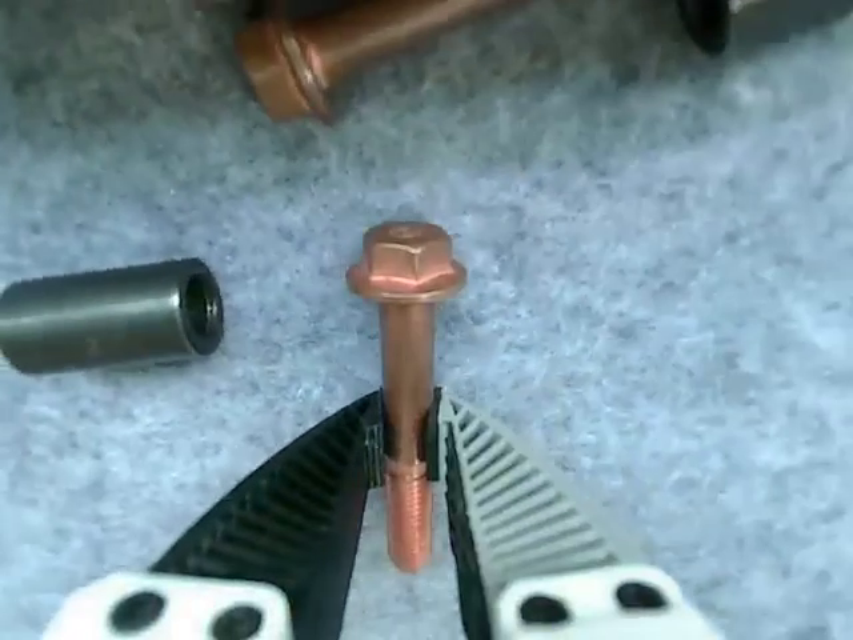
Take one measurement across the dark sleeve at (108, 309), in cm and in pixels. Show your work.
True size ≈ 1.7 cm
Edges: (104, 270), (116, 365)
Size in pixels = sqrt((116 - 104)^2 + (365 - 270)^2) = 96 px
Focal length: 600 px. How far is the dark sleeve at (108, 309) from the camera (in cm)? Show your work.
Distance = focal length * true size / size in pixels = 600 * 1.7 / 96 = 10.6 cm
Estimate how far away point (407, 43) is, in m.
0.090
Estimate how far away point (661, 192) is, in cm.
10.6
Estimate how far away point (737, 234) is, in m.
0.108
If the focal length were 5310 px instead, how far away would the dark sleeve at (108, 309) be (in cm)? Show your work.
Distance = focal length * true size / size in pixels = 5310 * 1.7 / 96 = 94.0 cm
